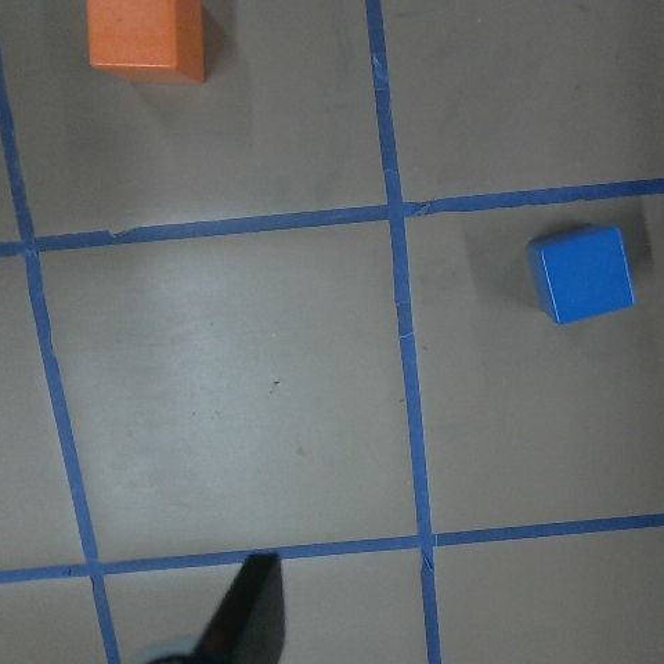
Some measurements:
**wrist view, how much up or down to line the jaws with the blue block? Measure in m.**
Up 0.072 m.

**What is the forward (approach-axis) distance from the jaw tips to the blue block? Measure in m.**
0.233 m.

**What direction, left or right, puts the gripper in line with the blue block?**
Right.

